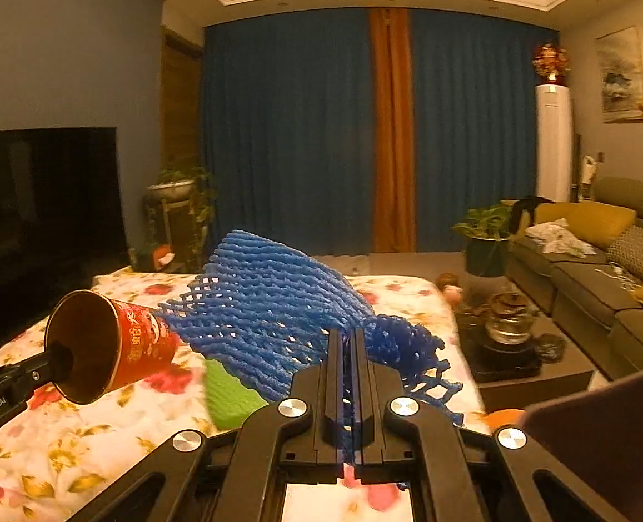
* **closer: the spot at pixel 572,63 or the spot at pixel 133,367:** The spot at pixel 133,367
* **camera depth of the spot at pixel 314,179:** 3.2m
* **the spot at pixel 264,134 to the spot at pixel 249,294 depth separation:** 2.9m
